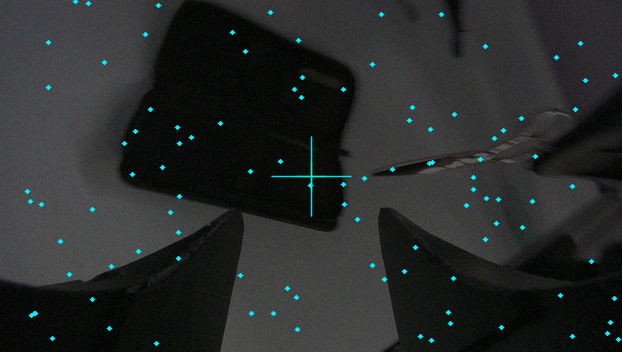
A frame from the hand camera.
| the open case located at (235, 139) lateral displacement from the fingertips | Left by 7.9 centimetres |
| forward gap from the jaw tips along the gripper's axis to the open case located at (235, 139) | 15.7 centimetres |
